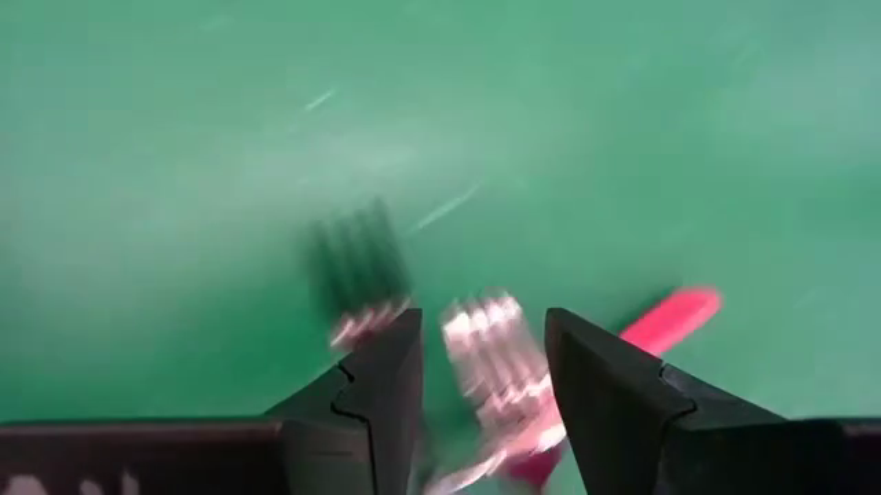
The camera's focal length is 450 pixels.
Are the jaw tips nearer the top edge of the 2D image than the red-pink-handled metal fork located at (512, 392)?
yes
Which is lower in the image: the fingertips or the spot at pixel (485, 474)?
the spot at pixel (485, 474)
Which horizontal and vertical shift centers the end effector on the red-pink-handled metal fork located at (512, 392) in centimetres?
1.2 centimeters right / 3.9 centimeters down
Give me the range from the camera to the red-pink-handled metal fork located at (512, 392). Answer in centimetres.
14.8 centimeters
